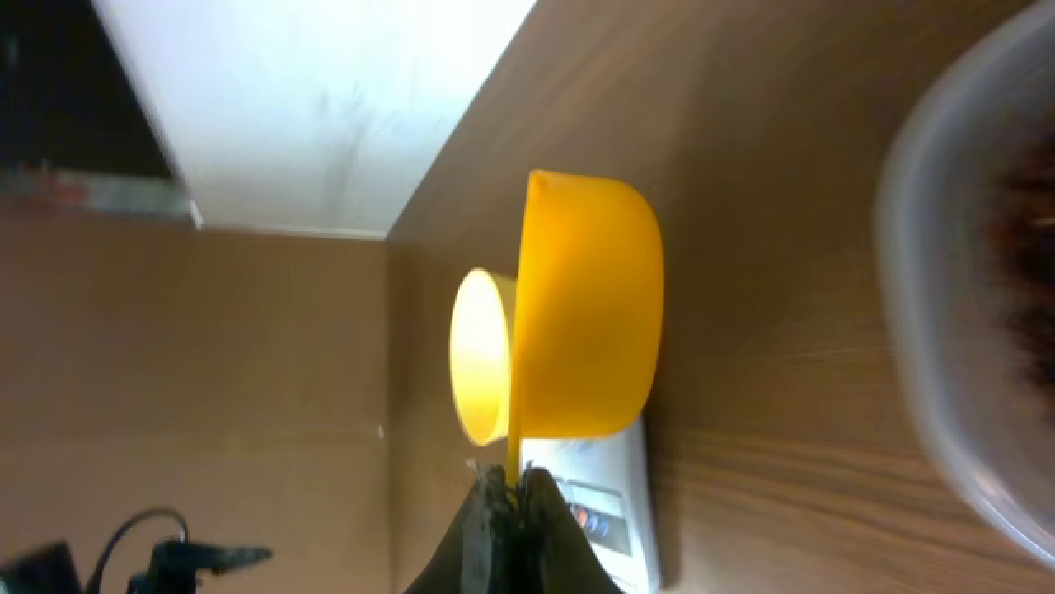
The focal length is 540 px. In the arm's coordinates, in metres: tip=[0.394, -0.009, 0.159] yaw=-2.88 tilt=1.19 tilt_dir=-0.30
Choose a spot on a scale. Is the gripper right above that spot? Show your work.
Scale: at (599, 469)
Where the gripper would land: (1017, 432)
Offset right in the picture: about -0.207 m
Offset up in the picture: about -0.052 m
Picture right, in the arm's axes = (cos(yaw), sin(yaw)) = (cos(-2.88), sin(-2.88)) = (-0.966, -0.259)
Picture up, in the arm's axes = (-sin(yaw), cos(yaw)) = (0.259, -0.966)
Move = offset right * picture right + offset up * picture up = -0.207 * (-0.966, -0.259) + (-0.052) * (0.259, -0.966) = (0.186, 0.104) m
Goal = tip + move = (0.394, -0.009) + (0.186, 0.104) = (0.580, 0.095) m
Length of the move = sqrt(0.186^2 + 0.104^2) = 0.213 m
Lined up (within 0.02 m)? 0.213 >= 0.02, so no
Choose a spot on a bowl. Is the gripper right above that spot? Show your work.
Bowl: at (983, 114)
Where the gripper would land: (1017, 432)
Offset right in the picture: about 0.028 m (measured in the arm's xy plane; from this camera angle, the point appears left of the landing spot)
Offset up in the picture: about 0.077 m
Picture right, in the arm's axes = (cos(yaw), sin(yaw)) = (cos(-2.88), sin(-2.88)) = (-0.966, -0.259)
Picture up, in the arm's axes = (-sin(yaw), cos(yaw)) = (0.259, -0.966)
Move = offset right * picture right + offset up * picture up = 0.028 * (-0.966, -0.259) + 0.077 * (0.259, -0.966) = (-0.007, -0.082) m
Goal = tip + move = (0.394, -0.009) + (-0.007, -0.082) = (0.387, -0.091) m
Length of the move = sqrt((-0.007)^2 + (-0.082)^2) = 0.082 m
Lined up (within 0.02 m)? 0.082 >= 0.02, so no
